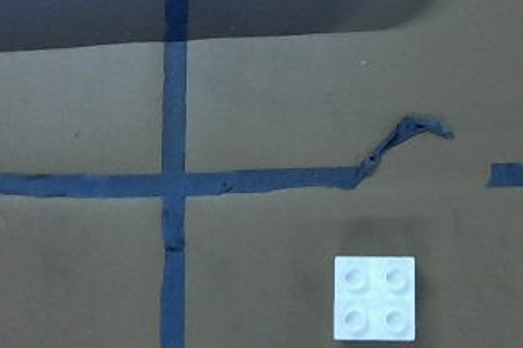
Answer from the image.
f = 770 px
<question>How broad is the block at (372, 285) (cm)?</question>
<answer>Edge to edge, the block at (372, 285) spans 3.1 centimetres.</answer>
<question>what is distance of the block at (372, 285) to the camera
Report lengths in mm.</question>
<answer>The range from the camera to the block at (372, 285) is 302 millimetres.</answer>
